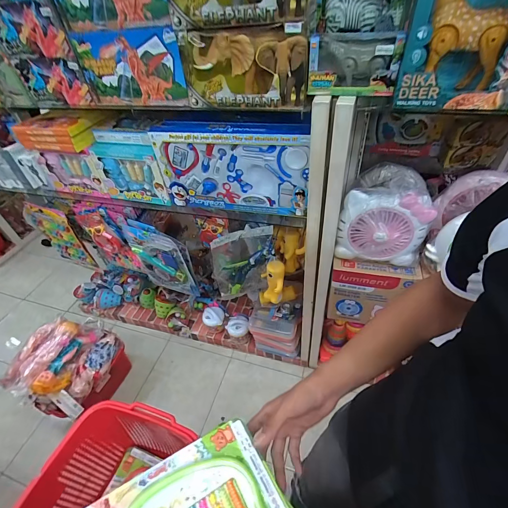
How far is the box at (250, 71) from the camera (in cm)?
68.8
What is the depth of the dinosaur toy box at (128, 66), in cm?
76.2
